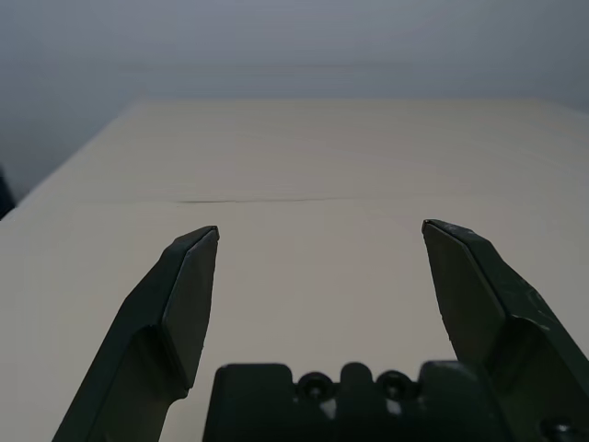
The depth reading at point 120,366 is 7 centimeters.
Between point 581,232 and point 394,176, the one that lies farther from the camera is point 394,176.
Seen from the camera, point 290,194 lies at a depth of 49 centimeters.
